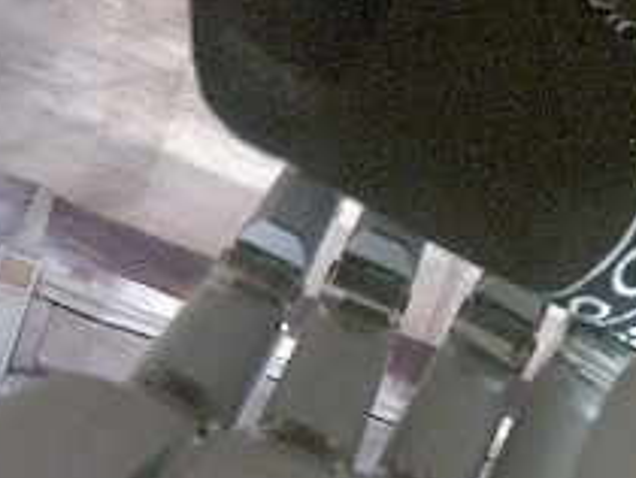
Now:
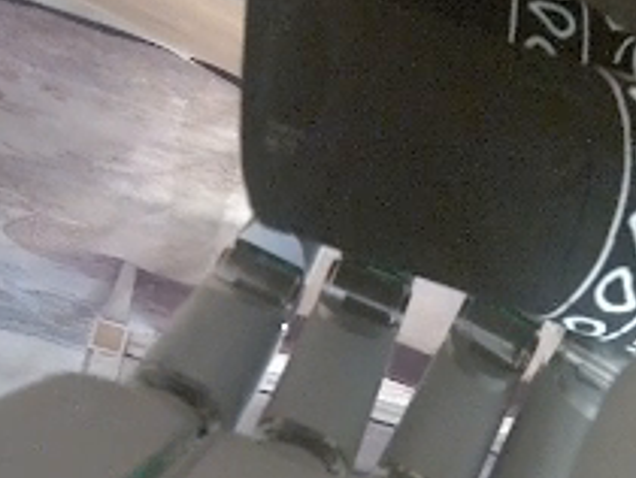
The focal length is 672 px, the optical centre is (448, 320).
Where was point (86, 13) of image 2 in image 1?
out of view
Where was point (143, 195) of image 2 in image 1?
[67, 110]
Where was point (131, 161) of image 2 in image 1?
[54, 68]
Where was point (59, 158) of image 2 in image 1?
out of view
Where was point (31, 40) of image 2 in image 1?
out of view
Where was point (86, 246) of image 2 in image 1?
out of view
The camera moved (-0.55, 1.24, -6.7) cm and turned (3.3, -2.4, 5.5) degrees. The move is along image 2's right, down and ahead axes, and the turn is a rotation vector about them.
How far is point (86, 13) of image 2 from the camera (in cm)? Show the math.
Match in image 1: out of view, so can't triangulate
Estimated depth ≈ 53.6 cm
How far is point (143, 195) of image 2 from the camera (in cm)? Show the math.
Match in image 1: (67, 110)
Lens distortion: small, but non-square pixels can throw off triangulation
Estimated depth ≈ 56.1 cm
